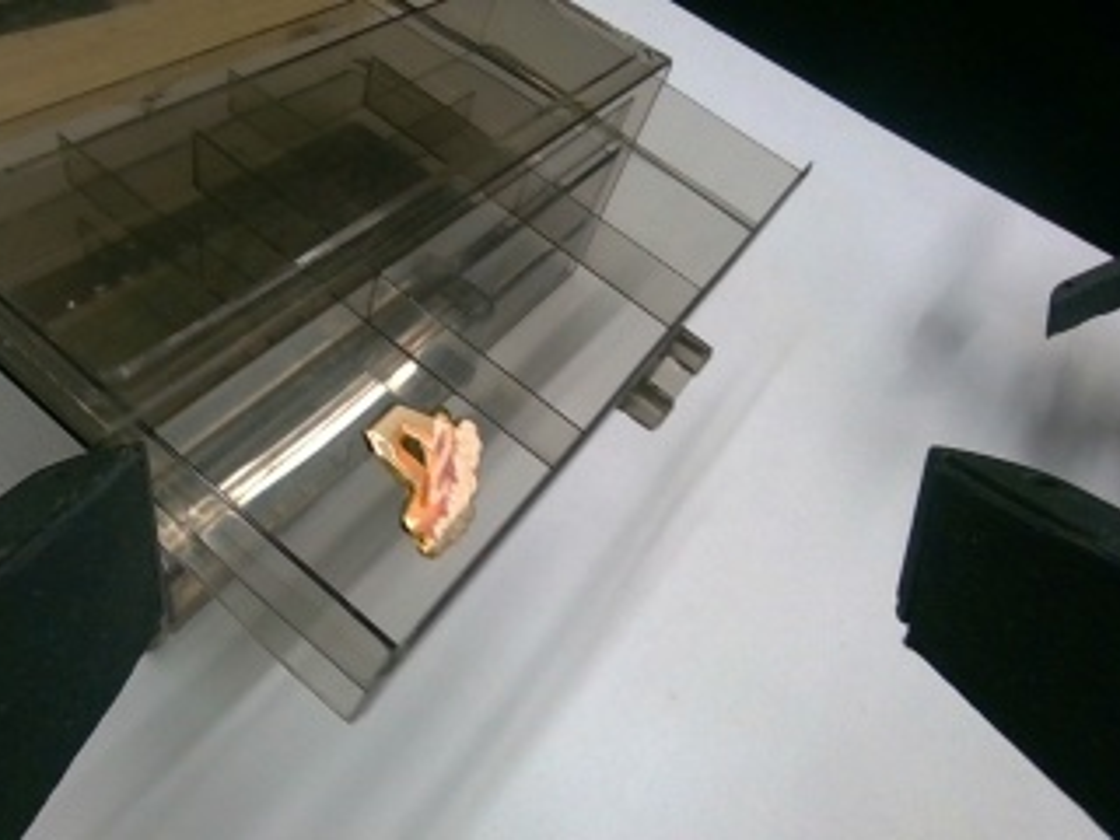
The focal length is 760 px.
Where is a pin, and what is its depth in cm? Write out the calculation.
Position in the image: (428, 446)
Opposite edges: (412, 411), (463, 530)
Apparent size = √((463 - 412)² + (530 - 411)²) = 129 px
True size ≈ 3.0 cm
Distance = focal length · true size / apparent size = 760 · 3.0 / 129 = 17.7 cm
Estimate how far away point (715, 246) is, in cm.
27.3
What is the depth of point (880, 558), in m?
0.293
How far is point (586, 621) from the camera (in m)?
0.248
